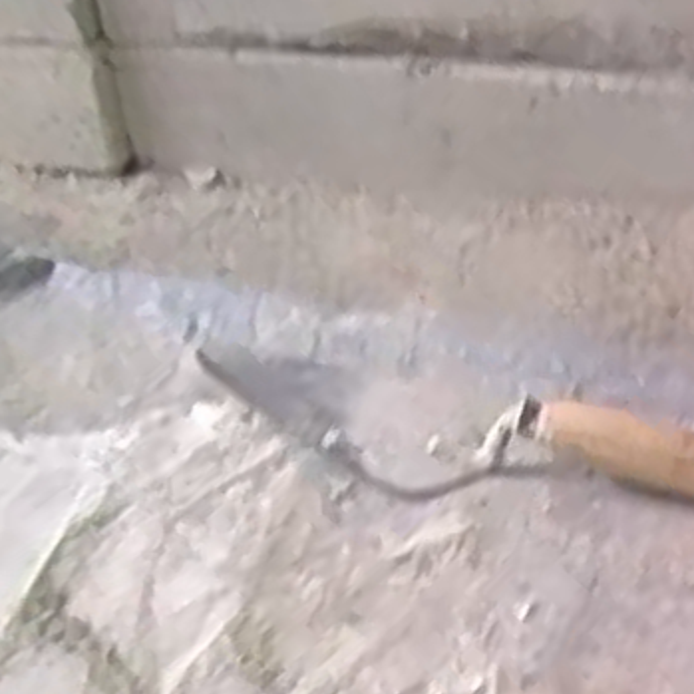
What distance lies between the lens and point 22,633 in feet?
2.110

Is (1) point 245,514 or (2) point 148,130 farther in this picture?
(2) point 148,130

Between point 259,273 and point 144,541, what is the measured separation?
0.268m

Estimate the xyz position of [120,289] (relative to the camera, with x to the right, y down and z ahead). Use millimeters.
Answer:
(-144, -36, 890)

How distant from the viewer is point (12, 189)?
1048mm

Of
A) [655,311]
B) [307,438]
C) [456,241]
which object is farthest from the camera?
[456,241]

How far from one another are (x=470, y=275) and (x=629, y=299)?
0.365 feet

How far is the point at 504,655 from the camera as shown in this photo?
2.020 feet

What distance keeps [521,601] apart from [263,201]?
450 millimetres

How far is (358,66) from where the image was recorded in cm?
97.6

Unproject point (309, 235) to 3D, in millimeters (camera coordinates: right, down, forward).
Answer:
(-26, -78, 968)

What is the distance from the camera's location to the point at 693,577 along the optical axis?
2.134 ft

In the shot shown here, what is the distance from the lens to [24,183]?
3.447ft

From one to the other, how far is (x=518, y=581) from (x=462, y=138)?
1.349 ft

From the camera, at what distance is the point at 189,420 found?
2.579 feet

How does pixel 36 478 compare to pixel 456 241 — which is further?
pixel 456 241

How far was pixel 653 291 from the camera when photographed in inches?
34.54

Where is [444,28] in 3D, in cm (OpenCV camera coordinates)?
(6.8, -21.8, 93.7)

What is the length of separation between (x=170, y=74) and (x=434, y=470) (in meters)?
0.413

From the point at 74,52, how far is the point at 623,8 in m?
0.393

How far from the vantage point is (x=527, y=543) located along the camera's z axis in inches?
26.76

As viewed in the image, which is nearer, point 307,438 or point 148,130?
point 307,438

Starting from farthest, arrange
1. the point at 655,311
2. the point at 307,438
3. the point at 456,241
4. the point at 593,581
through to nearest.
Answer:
the point at 456,241 → the point at 655,311 → the point at 307,438 → the point at 593,581
